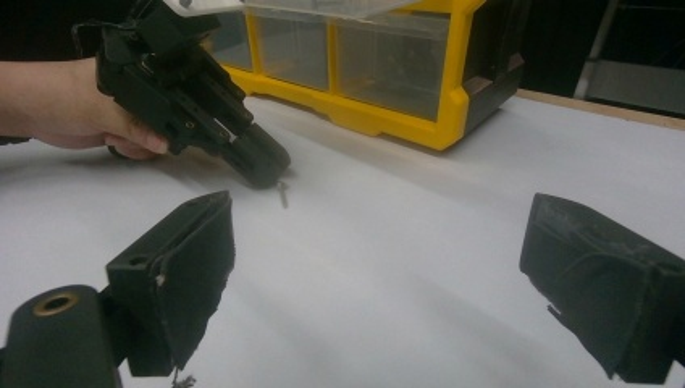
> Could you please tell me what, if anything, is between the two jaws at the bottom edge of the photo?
Nothing, the jaws are empty
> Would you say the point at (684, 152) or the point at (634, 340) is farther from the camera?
point at (684, 152)
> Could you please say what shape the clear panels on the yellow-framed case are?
Roughly rectangular
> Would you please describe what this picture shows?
A hand holds a black device with its tip near a small screw on a white surface, with a yellow-framed case with clear compartments behind it and two dark gripper jaws in the foreground.
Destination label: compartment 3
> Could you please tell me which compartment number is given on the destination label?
Compartment 3
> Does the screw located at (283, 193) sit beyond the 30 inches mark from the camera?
No.
